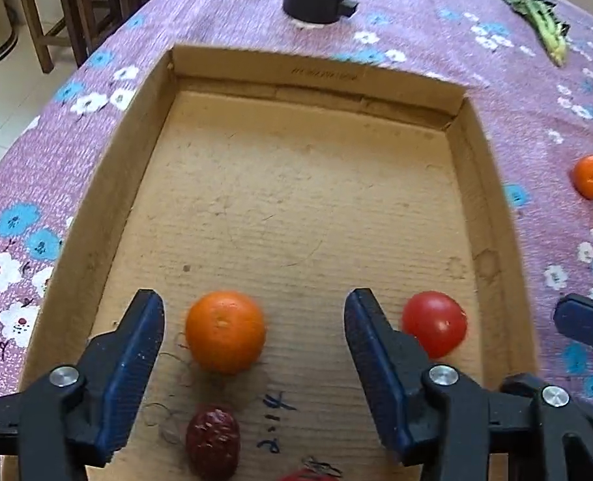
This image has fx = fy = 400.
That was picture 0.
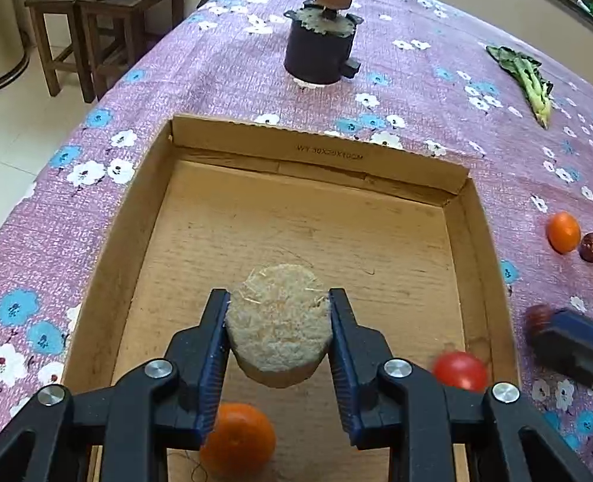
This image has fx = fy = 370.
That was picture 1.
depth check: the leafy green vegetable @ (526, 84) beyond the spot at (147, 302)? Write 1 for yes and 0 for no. 1
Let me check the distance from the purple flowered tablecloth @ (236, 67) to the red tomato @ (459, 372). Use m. 0.288
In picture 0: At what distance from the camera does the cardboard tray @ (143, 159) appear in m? 0.213
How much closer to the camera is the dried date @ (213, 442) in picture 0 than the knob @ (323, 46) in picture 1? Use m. 0.143
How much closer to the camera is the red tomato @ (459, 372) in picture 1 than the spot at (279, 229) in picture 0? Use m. 0.043
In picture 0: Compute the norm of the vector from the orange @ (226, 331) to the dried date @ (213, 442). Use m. 0.044
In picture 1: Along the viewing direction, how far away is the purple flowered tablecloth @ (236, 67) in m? 0.292
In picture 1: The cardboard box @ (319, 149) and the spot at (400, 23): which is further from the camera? spot at (400, 23)
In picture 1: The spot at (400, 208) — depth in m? 0.245
